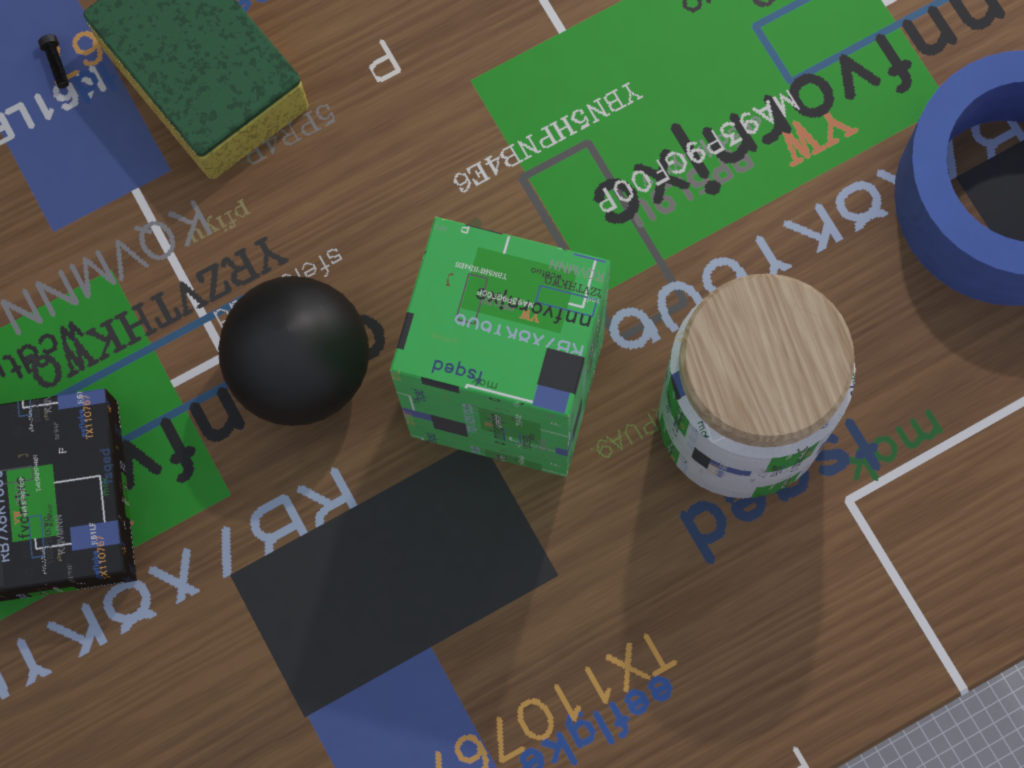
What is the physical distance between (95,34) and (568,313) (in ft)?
0.96

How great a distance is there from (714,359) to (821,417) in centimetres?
4.8

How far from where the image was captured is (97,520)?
86.3cm

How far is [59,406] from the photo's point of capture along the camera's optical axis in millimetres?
875

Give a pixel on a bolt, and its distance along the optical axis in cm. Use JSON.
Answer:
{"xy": [54, 59], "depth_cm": 93.8}

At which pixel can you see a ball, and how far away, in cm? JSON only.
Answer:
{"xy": [293, 350], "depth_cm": 84.1}

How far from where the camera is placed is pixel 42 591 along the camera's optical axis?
2.867ft

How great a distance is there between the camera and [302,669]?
874 millimetres

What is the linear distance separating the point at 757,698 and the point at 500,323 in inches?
8.50

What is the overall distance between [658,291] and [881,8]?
0.18m

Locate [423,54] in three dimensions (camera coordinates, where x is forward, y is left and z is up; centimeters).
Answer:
(94.3, 4.2, 15.8)

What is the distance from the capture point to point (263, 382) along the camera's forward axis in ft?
2.77

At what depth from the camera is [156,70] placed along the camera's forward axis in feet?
2.96

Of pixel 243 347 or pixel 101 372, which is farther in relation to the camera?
pixel 101 372

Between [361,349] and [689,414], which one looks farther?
[361,349]

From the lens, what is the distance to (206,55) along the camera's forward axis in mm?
905

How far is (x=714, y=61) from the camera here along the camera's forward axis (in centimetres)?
93.9

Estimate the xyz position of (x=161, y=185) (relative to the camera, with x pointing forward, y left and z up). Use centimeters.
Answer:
(93.0, 16.6, 9.4)

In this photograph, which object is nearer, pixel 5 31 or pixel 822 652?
pixel 822 652
